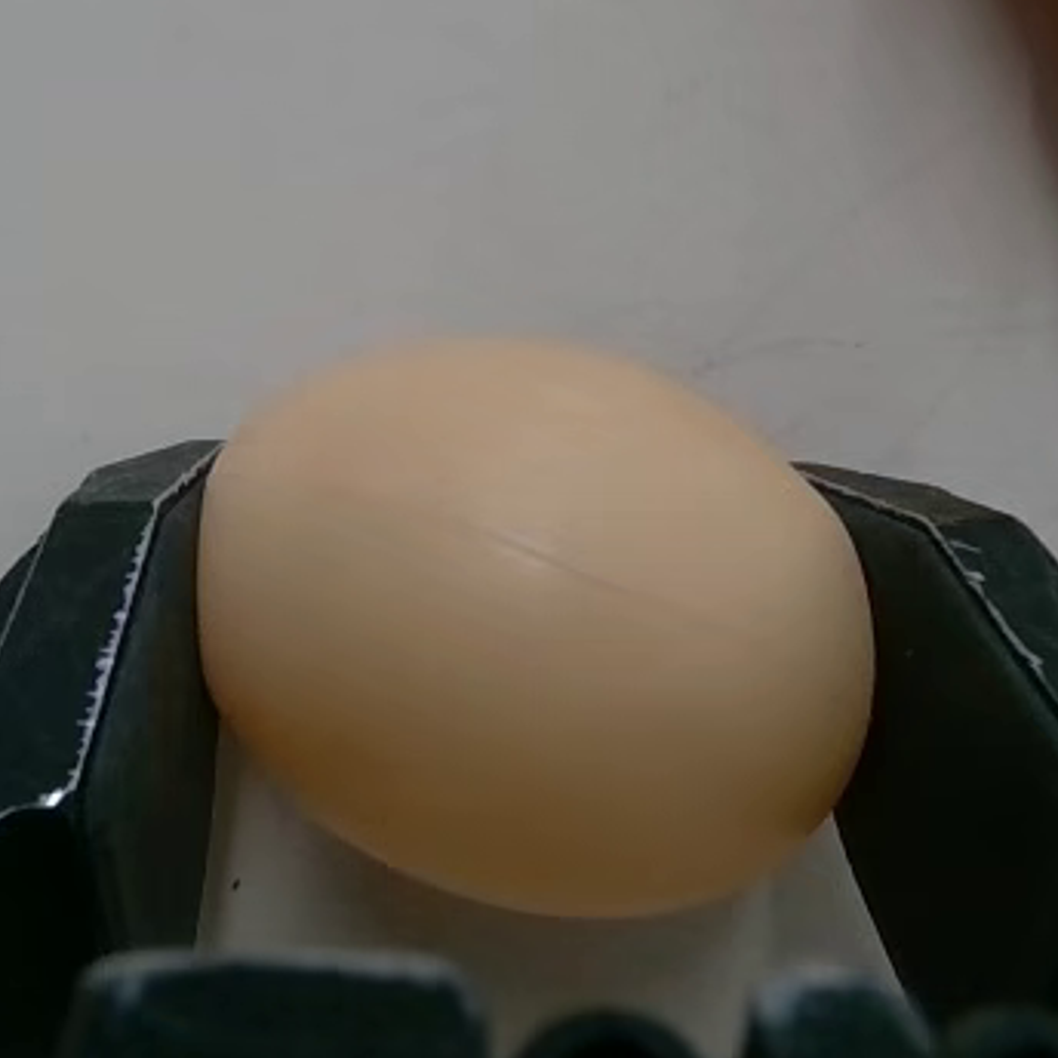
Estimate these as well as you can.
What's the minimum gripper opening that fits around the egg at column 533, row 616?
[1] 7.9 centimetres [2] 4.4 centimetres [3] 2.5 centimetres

[2] 4.4 centimetres

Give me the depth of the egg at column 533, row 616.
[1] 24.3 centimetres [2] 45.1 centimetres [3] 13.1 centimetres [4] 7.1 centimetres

[4] 7.1 centimetres

